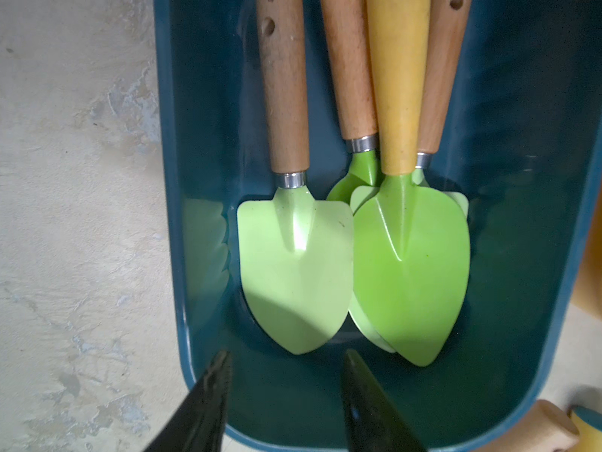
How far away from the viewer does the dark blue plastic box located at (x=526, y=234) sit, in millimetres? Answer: 120 mm
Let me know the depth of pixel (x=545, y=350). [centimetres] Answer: 11.3 cm
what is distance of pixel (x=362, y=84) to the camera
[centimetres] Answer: 12.0 cm
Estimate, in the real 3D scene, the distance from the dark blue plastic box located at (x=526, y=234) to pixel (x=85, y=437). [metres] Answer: 0.322 m
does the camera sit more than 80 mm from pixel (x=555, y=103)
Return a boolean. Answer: true
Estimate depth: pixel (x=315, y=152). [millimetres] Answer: 152 mm
